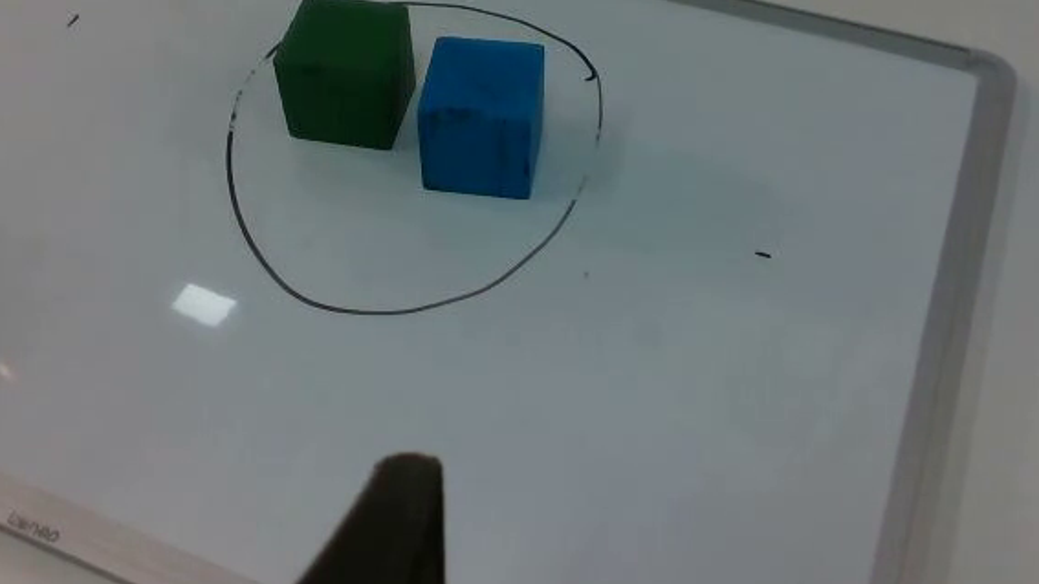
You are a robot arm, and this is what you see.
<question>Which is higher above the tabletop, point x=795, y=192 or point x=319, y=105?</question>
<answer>point x=319, y=105</answer>
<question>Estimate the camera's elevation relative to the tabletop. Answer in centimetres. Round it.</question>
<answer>37</answer>
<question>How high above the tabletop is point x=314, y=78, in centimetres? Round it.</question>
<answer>5</answer>
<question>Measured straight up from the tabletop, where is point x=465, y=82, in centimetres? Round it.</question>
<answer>6</answer>
